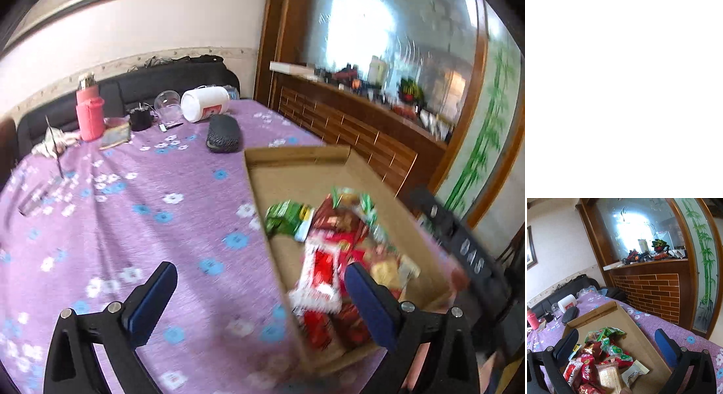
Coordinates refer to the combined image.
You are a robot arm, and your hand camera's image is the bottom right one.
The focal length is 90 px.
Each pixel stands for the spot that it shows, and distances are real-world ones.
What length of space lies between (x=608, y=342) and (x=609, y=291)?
1128mm

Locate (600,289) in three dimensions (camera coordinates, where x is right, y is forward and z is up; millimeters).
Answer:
(-408, 1502, 114)

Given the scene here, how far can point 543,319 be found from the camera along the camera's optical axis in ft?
1.61

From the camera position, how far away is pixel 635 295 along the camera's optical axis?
113.1cm

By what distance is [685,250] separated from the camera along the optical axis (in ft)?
1.71

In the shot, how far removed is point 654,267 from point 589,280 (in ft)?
3.96

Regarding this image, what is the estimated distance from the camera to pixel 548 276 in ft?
4.13

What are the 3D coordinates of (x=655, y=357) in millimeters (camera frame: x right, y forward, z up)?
(55, 126, -103)

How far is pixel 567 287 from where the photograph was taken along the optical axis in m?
1.37

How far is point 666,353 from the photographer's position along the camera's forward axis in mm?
71

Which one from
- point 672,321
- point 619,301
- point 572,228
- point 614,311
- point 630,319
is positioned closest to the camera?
point 630,319

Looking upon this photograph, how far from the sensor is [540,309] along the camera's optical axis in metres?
1.03

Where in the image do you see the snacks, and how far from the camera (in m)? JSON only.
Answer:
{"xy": [593, 348], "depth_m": 0.166}

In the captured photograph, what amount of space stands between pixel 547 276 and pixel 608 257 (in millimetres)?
1207

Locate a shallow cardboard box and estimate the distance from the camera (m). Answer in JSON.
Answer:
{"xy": [631, 323], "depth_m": 0.218}

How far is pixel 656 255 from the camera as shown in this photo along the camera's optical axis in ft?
2.40

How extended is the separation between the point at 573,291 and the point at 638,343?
1.53m

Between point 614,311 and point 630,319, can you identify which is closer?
point 630,319

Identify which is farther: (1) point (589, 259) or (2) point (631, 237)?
(1) point (589, 259)
